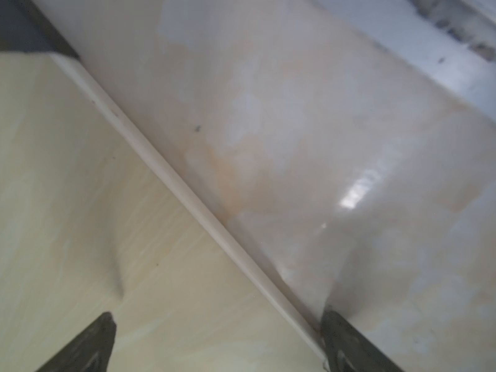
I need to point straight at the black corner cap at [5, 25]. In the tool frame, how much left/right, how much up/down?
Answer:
Left by 0.074 m, up by 0.105 m.
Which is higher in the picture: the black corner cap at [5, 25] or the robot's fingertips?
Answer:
The black corner cap at [5, 25].
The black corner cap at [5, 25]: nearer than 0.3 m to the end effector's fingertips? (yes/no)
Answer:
Yes.
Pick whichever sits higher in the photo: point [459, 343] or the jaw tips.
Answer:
The jaw tips.
